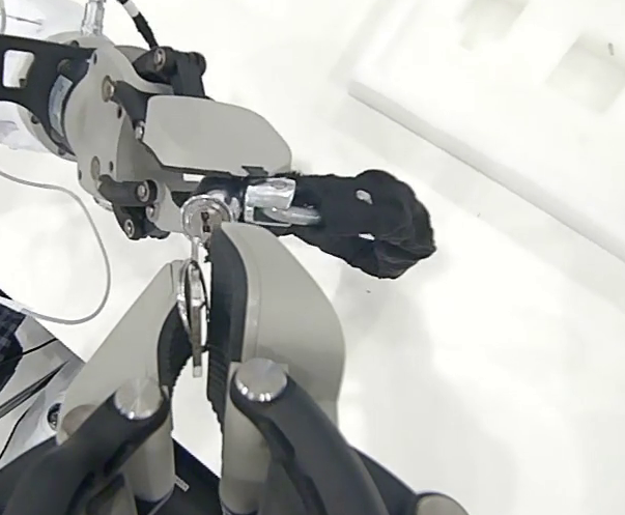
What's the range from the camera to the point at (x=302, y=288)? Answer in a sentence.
It's about 106 millimetres away.

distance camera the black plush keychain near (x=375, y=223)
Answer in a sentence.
It's 202 millimetres away.

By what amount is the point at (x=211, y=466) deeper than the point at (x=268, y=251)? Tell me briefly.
Something like 374 millimetres.

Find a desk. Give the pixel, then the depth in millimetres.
(x=603, y=482), 438 millimetres

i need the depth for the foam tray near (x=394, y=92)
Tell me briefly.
Approximately 439 millimetres.

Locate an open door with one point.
I don't see the open door anywhere in the frame.

